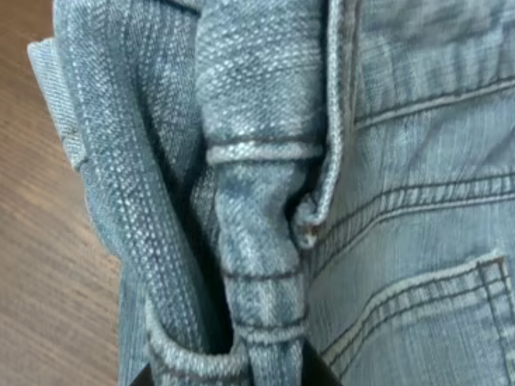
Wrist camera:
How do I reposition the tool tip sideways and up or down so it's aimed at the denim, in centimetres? 1.2 to the right, then 4.9 up
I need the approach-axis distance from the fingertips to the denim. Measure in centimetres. 1.0
